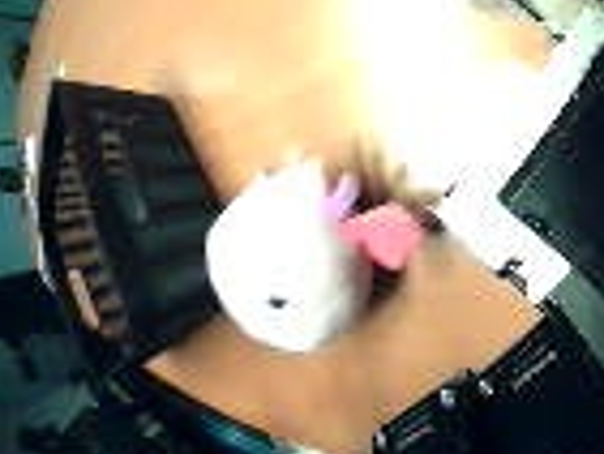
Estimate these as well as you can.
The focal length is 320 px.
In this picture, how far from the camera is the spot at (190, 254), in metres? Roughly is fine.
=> 0.28 m
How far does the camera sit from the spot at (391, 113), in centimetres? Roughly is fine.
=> 20 cm
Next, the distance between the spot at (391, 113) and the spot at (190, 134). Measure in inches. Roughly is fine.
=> 10 in
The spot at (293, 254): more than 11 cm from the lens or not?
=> yes
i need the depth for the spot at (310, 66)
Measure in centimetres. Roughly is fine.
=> 23 cm
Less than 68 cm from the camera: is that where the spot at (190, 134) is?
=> yes
